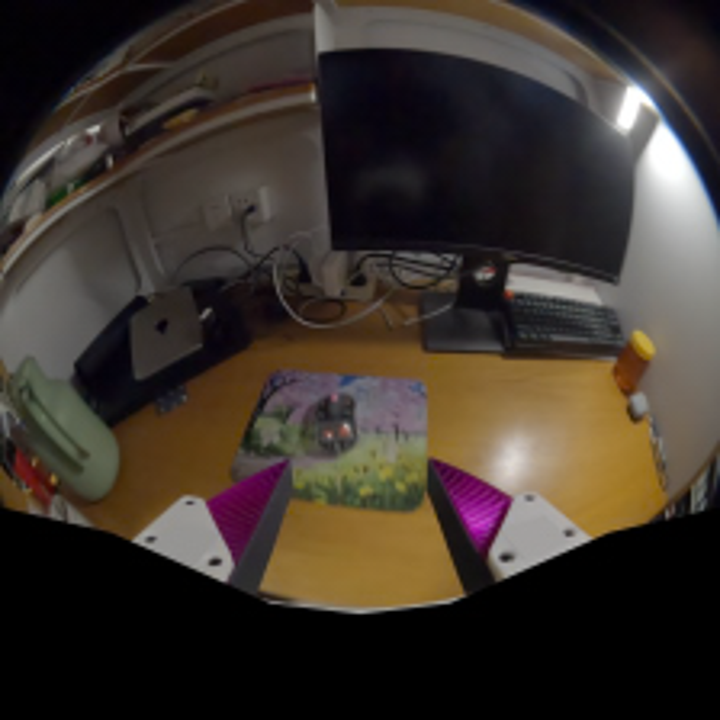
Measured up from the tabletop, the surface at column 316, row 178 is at 257mm.
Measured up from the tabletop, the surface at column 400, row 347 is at 0mm.
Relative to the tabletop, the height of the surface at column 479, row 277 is 87mm.
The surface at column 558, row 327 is 56mm above the tabletop.
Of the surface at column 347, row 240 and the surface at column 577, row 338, the surface at column 347, row 240 is higher.
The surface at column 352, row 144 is 342mm above the tabletop.
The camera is 354mm above the tabletop.
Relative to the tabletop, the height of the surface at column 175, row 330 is 54mm.
